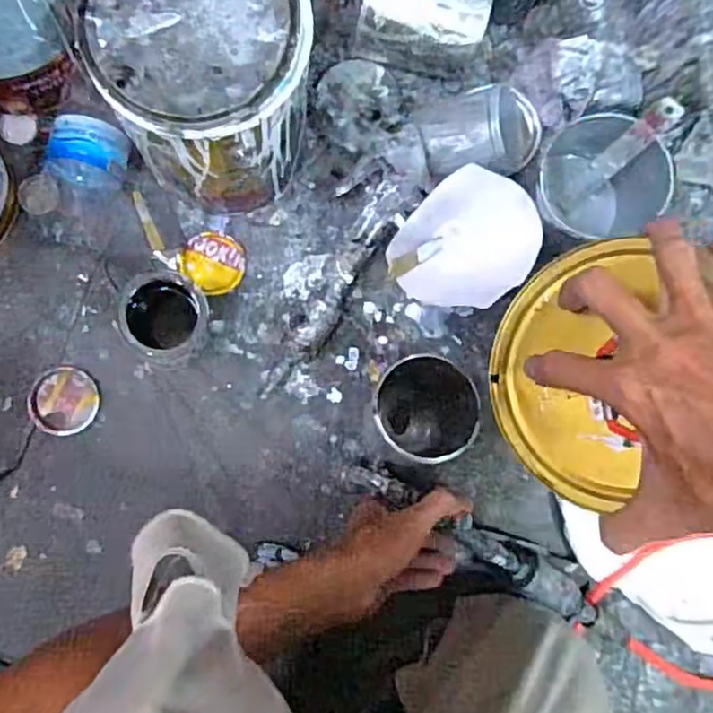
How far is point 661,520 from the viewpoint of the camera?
349 millimetres

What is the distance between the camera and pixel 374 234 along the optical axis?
22.92 inches

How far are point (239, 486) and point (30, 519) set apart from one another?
0.664 ft

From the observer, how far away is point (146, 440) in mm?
609

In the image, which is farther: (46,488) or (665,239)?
(46,488)

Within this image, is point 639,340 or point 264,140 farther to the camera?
point 264,140

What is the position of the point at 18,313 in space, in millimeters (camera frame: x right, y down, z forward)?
(-328, -42, 598)

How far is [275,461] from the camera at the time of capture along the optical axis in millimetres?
625

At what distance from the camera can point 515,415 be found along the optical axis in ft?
1.440

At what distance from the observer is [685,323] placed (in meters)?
0.336

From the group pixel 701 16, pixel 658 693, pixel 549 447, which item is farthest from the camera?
pixel 658 693

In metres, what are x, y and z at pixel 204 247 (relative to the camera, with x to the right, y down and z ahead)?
(-0.153, -0.110, 0.627)

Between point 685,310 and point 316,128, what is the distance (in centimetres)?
42.2

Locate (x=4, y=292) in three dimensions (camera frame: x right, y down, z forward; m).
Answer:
(-0.342, -0.062, 0.596)

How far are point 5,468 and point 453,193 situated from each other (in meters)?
0.483

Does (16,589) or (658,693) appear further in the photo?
(658,693)

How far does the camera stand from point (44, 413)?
593 millimetres

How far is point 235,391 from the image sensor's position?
0.619 m

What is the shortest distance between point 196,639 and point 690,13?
608 mm

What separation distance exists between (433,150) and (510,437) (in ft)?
0.935

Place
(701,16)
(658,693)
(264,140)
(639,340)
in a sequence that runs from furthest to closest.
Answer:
(658,693) > (701,16) > (264,140) > (639,340)

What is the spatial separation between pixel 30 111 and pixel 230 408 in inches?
14.07

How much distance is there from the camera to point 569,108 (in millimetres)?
614
